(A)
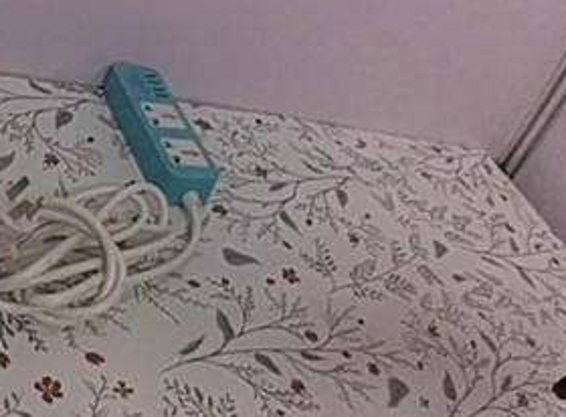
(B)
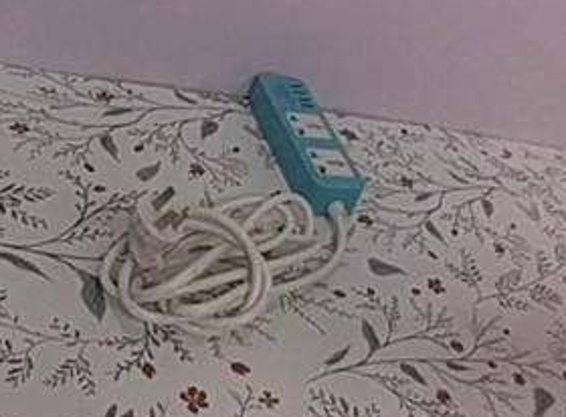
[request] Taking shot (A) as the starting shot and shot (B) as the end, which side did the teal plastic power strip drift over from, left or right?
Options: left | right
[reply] left
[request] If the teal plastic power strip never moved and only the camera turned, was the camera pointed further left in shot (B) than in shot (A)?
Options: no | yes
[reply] yes
